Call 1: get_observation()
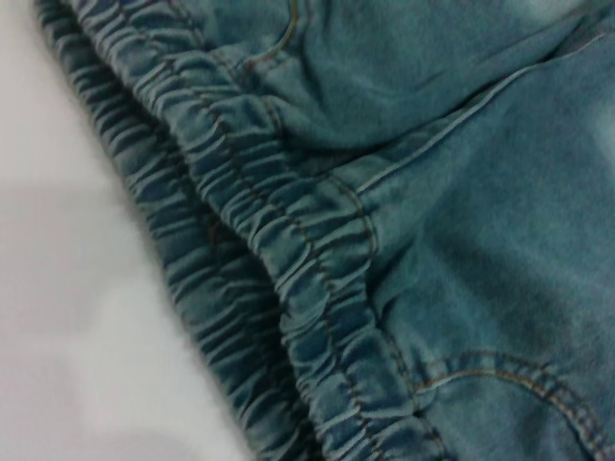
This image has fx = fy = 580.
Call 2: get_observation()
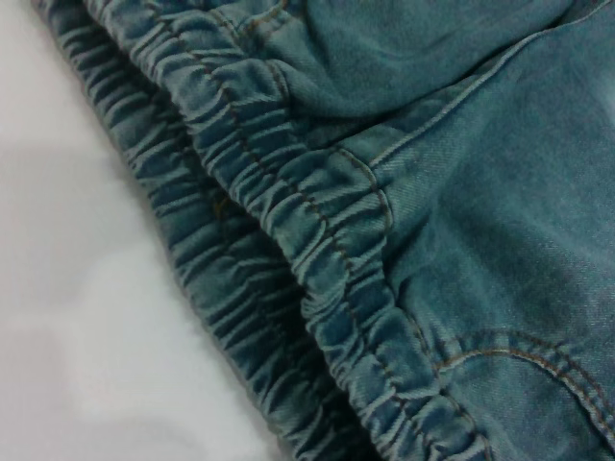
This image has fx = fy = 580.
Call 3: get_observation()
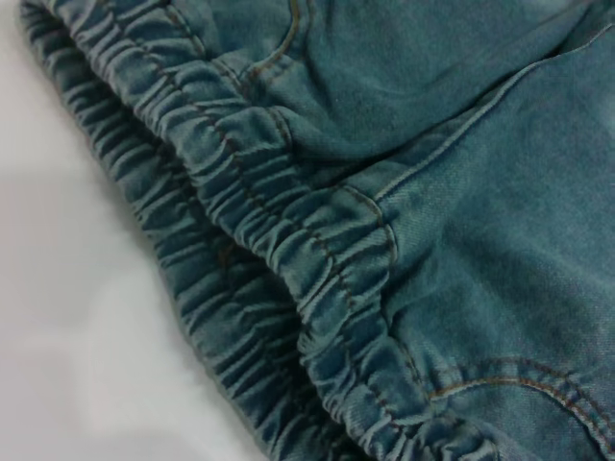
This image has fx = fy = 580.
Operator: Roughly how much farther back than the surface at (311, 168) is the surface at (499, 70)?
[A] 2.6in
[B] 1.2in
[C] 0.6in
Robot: [A] 2.6in
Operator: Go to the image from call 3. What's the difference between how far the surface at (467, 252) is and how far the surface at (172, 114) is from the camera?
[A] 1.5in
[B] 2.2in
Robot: [B] 2.2in
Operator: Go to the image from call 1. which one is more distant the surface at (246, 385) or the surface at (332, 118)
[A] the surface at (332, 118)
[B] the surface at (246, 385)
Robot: [A] the surface at (332, 118)
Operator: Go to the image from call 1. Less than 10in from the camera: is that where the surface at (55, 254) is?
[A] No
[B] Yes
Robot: [B] Yes
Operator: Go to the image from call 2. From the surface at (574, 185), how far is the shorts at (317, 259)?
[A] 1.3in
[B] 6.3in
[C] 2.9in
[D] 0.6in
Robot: [B] 6.3in
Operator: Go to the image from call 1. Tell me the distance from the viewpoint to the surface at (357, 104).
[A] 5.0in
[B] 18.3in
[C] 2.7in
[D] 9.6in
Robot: [D] 9.6in
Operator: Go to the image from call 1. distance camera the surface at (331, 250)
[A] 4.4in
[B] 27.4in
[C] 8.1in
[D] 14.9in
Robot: [C] 8.1in
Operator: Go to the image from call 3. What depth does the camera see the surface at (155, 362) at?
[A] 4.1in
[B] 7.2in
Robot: [B] 7.2in
